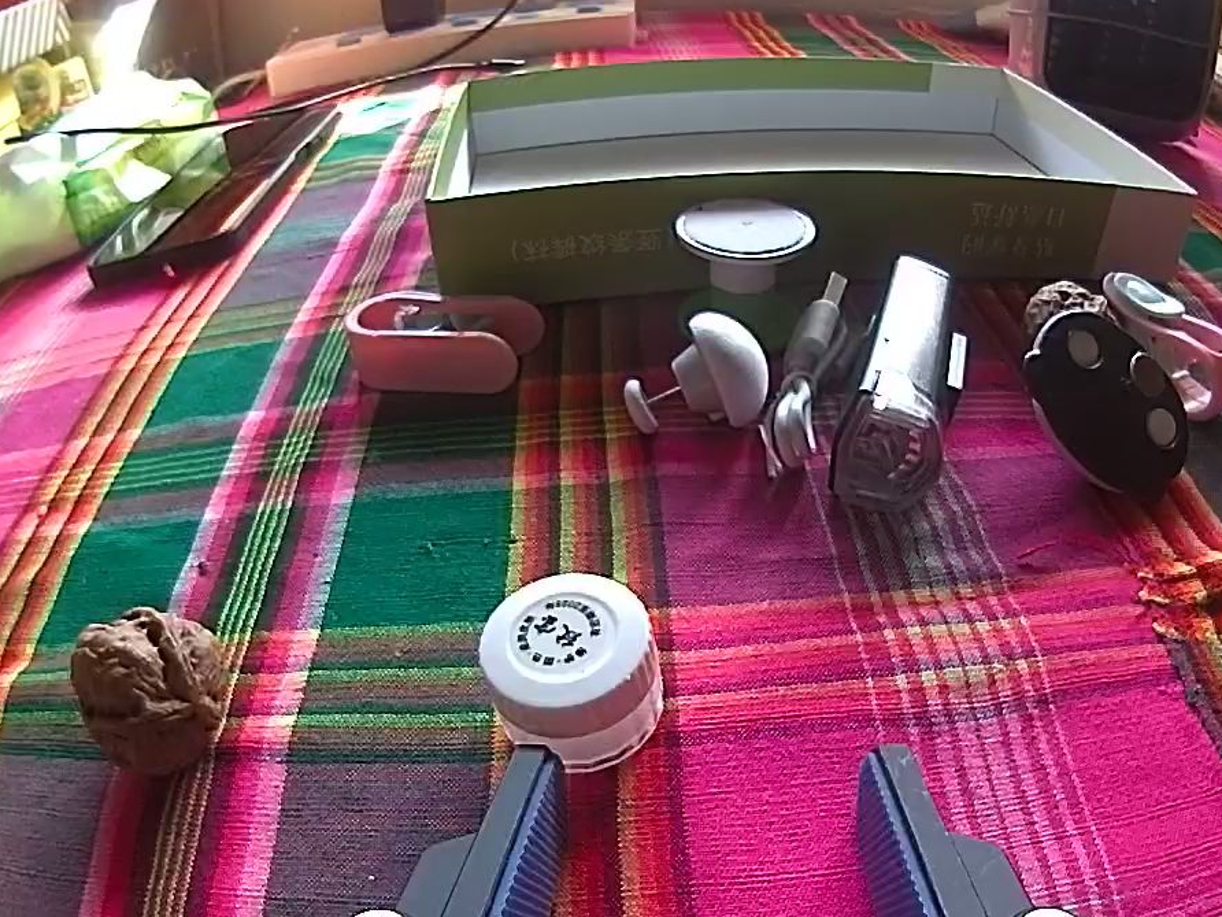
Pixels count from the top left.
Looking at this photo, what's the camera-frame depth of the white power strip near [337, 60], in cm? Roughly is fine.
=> Roughly 45 cm.
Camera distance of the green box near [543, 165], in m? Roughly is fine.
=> 0.30 m or so.
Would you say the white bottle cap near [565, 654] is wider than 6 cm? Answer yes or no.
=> No.
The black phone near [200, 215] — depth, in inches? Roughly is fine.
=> Roughly 11 in from the viewpoint.
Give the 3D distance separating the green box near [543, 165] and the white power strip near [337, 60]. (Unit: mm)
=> The distance is about 294 mm.
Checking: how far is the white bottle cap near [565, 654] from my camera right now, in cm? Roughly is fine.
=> I'd estimate 12 cm.
